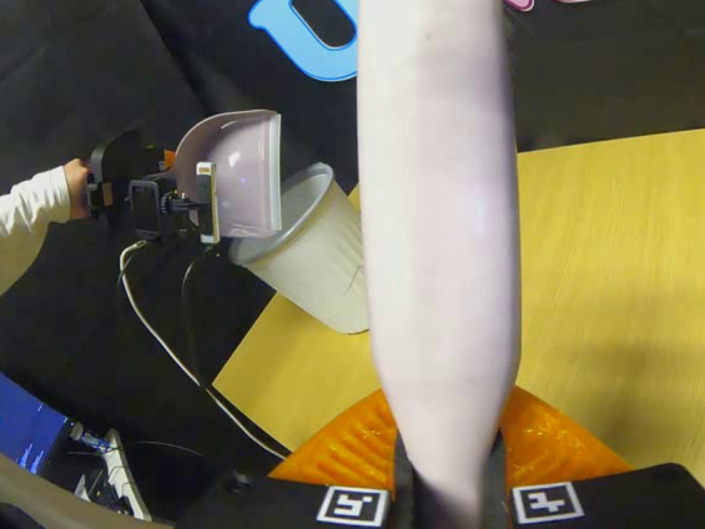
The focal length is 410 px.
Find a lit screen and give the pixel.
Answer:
(11, 421)

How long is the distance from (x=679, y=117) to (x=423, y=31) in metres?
0.74

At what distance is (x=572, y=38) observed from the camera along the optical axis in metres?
0.48

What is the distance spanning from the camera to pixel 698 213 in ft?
1.38

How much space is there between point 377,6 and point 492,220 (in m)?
0.07

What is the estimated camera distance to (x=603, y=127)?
601mm

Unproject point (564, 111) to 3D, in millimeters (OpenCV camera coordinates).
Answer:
(385, -318, 612)

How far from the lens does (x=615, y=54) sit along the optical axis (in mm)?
466

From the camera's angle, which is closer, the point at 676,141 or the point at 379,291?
the point at 379,291

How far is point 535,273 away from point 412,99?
552 millimetres

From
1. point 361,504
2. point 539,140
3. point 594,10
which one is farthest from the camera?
point 539,140

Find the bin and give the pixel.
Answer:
(317, 263)

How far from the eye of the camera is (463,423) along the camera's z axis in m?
0.09

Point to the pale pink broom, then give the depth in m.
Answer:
(436, 195), 0.082 m

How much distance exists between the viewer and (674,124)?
51.2 centimetres

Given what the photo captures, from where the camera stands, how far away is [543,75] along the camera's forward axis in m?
0.57

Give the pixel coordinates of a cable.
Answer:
[172,356]

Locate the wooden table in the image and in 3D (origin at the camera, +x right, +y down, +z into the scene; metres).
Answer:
[698,295], at (0.424, 0.062, 0.364)

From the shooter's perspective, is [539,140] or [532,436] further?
[539,140]

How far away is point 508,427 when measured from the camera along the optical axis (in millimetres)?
101

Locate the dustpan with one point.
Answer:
(241, 170)

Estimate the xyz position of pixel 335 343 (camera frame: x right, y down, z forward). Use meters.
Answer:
(-0.037, 0.170, 0.749)

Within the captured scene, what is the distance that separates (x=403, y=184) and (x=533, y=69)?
26.61 inches
